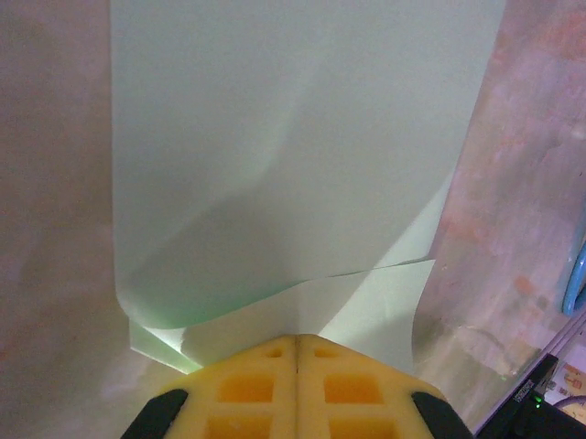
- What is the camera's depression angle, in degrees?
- 45°
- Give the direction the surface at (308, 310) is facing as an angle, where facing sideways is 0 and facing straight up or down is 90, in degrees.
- 90°
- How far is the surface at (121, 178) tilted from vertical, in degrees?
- 90°
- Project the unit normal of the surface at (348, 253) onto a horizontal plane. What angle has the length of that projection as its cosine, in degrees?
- 90°
